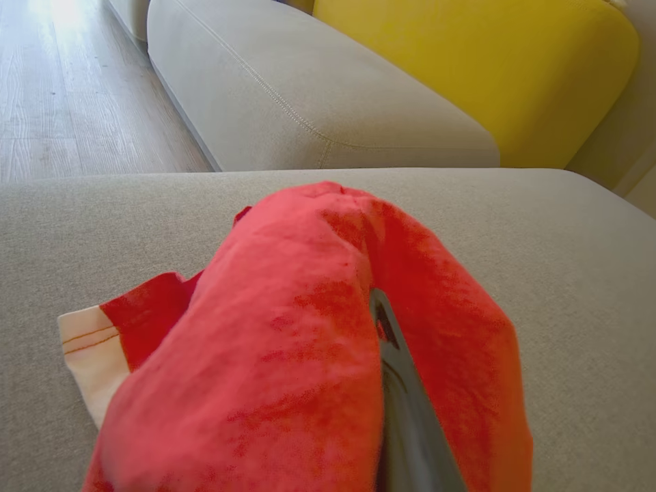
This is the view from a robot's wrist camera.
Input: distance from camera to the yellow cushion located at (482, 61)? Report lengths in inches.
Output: 31.3in, roughly.
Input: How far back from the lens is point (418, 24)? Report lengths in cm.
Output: 93.2cm or so.
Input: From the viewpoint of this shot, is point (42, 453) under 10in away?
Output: Yes
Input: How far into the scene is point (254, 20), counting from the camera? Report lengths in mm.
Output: Roughly 842mm from the viewpoint.
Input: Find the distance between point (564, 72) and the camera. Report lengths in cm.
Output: It's 65.9cm away.
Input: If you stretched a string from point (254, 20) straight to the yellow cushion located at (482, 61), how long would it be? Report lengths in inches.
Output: Approximately 22.4in.
